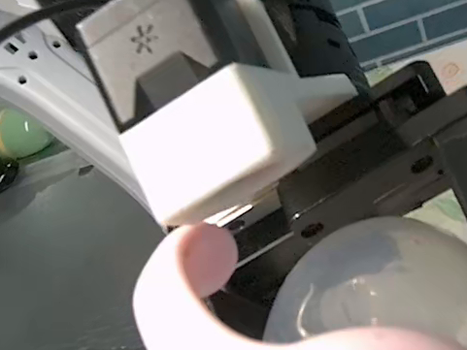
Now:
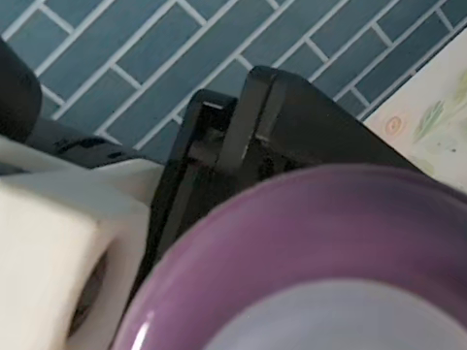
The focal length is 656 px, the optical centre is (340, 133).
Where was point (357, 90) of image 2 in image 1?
[422, 23]
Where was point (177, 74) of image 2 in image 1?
out of view
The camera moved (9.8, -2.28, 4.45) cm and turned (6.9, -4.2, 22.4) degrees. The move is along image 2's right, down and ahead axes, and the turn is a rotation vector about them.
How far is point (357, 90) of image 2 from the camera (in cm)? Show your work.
Same point in image 1: (422, 23)
Lens distortion: small, but non-square pixels can throw off triangulation
Depth ~ 73.5 cm
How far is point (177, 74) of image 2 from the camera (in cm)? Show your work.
Same point in image 1: out of view, so can't triangulate
Depth ~ 66.6 cm
